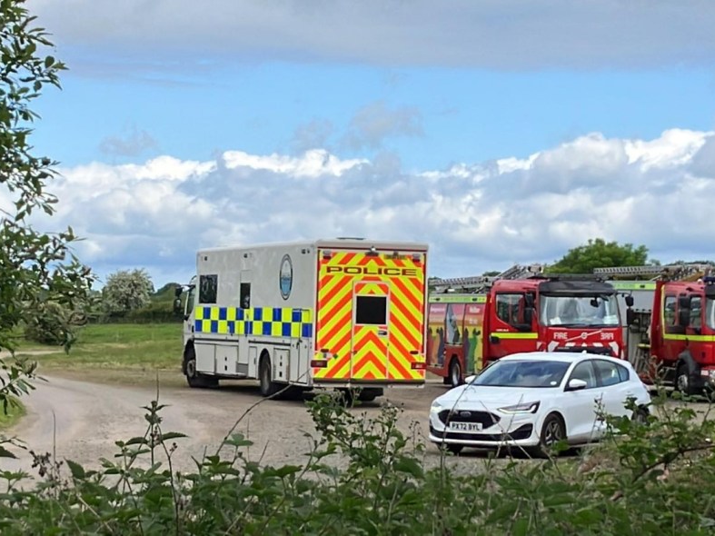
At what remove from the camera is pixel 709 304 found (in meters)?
30.6

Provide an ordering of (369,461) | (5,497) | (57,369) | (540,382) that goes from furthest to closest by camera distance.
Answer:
1. (57,369)
2. (540,382)
3. (369,461)
4. (5,497)

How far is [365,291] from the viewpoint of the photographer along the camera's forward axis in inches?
1048

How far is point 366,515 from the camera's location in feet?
14.5

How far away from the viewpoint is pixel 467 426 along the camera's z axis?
59.7 feet

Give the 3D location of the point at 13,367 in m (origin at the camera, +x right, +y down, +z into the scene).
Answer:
(-1.55, 0.45, 6.21)

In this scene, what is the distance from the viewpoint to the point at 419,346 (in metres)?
27.0

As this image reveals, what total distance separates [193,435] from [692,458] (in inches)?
560

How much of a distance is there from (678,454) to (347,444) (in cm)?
140

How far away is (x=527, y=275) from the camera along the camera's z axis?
34804mm

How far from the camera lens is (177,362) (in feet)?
146

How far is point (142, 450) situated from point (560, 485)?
1.40 meters

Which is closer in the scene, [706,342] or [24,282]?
[24,282]

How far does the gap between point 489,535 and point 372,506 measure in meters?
0.42

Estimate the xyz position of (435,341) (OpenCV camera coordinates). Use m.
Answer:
(2.08, 1.94, 36.87)

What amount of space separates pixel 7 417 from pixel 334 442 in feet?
7.42

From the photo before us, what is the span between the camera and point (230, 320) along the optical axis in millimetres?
30125

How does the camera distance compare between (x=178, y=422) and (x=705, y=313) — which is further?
(x=705, y=313)

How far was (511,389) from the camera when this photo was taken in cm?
1925

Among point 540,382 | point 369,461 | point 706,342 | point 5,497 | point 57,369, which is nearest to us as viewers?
point 5,497

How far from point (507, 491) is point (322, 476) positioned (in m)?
0.73

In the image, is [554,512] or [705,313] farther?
[705,313]

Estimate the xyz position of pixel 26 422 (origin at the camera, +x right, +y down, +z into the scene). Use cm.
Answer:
(-536, 251, 2242)
